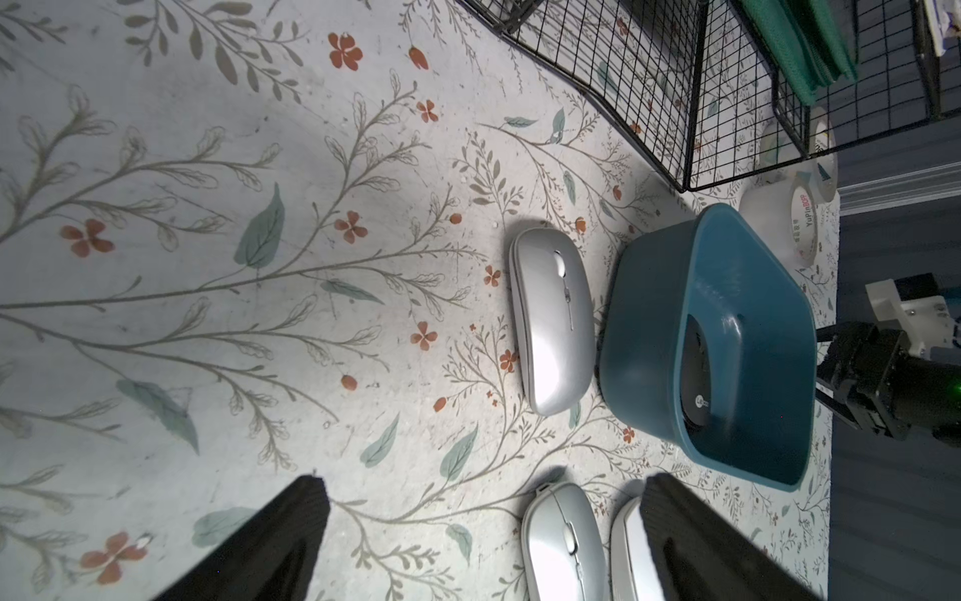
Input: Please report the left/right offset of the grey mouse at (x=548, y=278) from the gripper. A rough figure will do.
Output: 41 mm to the right
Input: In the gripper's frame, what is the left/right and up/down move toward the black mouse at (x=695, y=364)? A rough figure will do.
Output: 174 mm to the right, then 77 mm down
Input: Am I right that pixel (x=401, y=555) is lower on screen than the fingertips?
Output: yes
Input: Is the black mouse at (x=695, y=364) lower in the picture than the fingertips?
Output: no
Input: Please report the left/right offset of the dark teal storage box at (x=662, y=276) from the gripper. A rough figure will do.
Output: 119 mm to the right
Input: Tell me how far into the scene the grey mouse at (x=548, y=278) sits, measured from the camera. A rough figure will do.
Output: 199 mm
